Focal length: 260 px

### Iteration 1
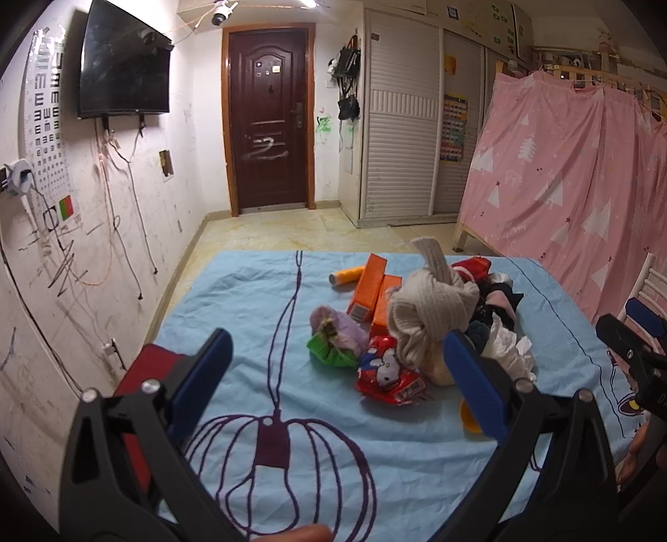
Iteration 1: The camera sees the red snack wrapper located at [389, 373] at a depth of 7.2 inches.

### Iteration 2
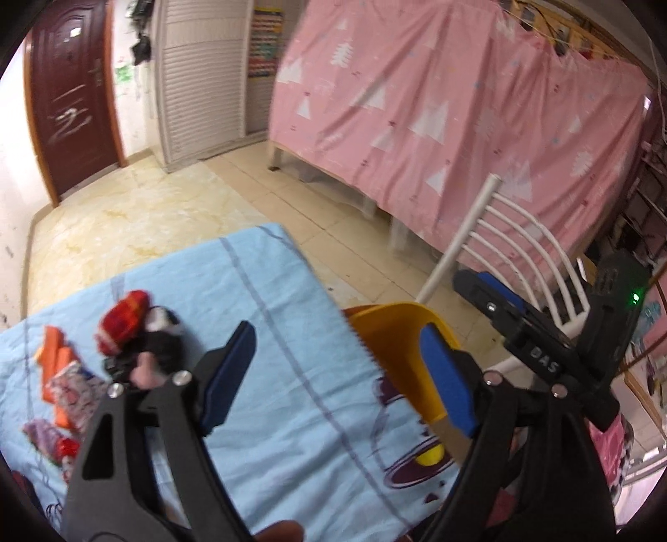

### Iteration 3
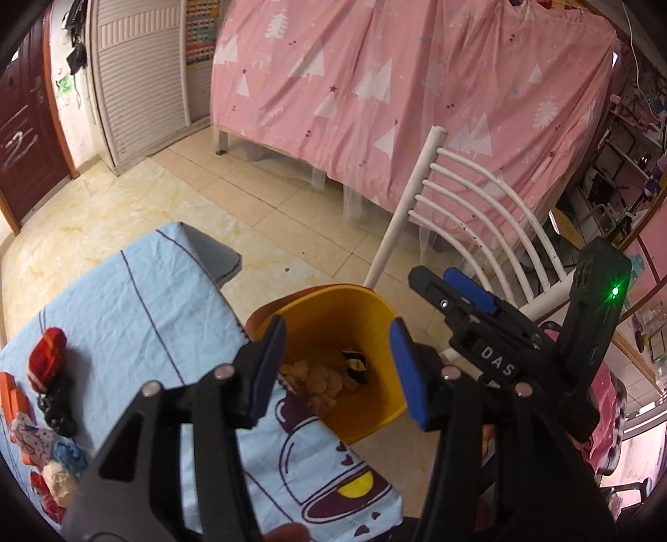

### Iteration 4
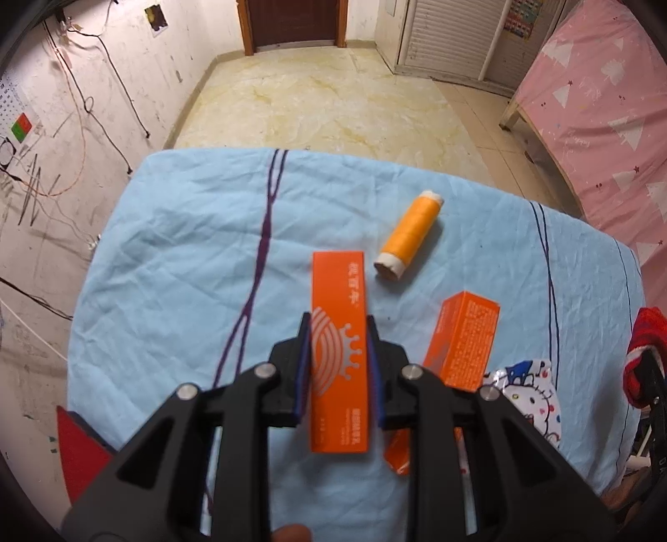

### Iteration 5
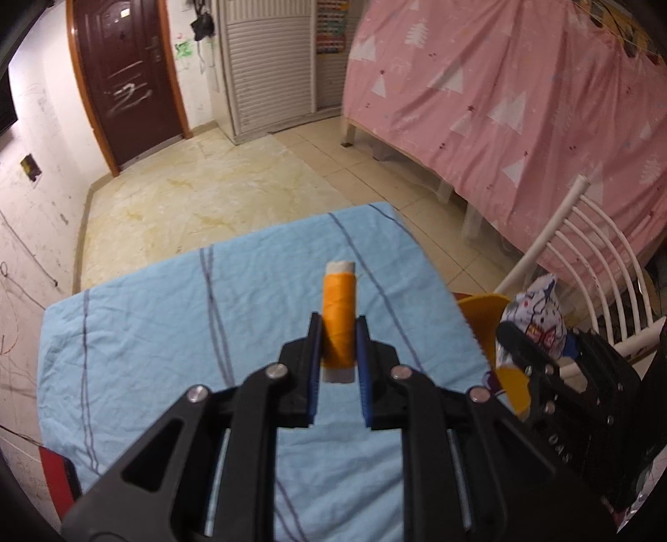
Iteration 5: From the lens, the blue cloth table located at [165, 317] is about 9.0 inches away.
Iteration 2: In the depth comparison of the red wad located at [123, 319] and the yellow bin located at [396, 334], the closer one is the red wad.
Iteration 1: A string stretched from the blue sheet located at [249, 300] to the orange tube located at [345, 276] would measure 4.9 inches.
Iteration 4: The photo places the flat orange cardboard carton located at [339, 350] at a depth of 4.1 inches.
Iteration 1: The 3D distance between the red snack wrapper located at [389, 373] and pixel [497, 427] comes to 5.3 inches.
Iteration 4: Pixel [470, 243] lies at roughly 5.9 inches from the camera.
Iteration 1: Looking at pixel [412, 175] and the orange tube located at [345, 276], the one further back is pixel [412, 175].
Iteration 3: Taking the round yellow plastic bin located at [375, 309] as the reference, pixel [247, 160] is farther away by 49.0 inches.
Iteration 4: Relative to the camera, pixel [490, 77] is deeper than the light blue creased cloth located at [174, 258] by 52.9 inches.
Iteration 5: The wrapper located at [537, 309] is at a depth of 4.9 inches.
